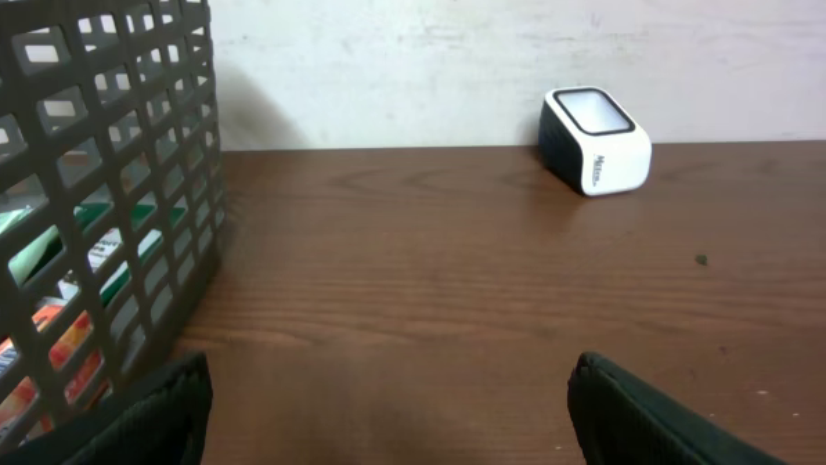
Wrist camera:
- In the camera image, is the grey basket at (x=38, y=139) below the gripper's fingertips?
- No
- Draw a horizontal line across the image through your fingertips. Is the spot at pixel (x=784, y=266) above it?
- Yes
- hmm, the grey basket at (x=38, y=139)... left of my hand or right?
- Left
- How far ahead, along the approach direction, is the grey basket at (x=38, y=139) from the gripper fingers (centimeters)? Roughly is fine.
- About 9 cm
